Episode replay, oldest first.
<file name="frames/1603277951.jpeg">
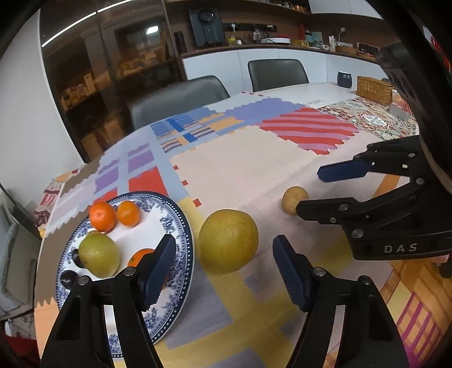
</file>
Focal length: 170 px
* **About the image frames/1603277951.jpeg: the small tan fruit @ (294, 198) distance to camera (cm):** 16
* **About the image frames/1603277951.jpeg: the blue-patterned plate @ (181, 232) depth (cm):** 17
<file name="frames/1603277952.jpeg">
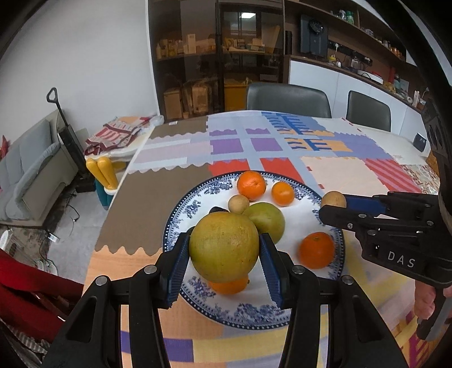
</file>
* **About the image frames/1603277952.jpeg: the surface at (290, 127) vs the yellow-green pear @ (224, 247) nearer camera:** yellow-green pear @ (224, 247)
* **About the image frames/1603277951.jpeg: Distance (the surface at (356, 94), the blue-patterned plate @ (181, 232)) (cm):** 88
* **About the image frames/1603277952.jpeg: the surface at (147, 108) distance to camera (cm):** 126
